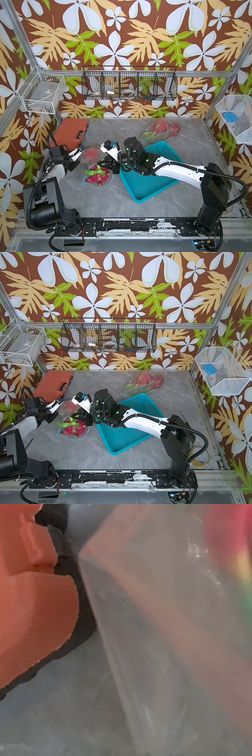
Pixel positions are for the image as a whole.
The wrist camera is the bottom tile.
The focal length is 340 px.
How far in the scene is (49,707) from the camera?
0.652ft

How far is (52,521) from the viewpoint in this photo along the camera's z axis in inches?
6.99

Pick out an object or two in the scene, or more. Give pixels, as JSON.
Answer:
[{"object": "bag", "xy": [194, 665]}]

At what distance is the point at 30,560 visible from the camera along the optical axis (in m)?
0.149

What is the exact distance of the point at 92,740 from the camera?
0.600 feet

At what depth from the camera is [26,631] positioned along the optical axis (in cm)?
13.8

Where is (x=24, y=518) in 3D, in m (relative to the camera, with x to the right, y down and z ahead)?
(-0.047, -0.049, 0.157)

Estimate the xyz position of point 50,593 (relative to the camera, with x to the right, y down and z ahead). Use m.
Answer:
(-0.030, -0.015, 0.141)

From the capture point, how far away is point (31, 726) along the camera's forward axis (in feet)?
0.672

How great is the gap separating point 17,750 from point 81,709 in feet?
0.170

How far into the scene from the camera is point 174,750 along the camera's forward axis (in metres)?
0.161

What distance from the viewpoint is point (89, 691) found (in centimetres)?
18.5
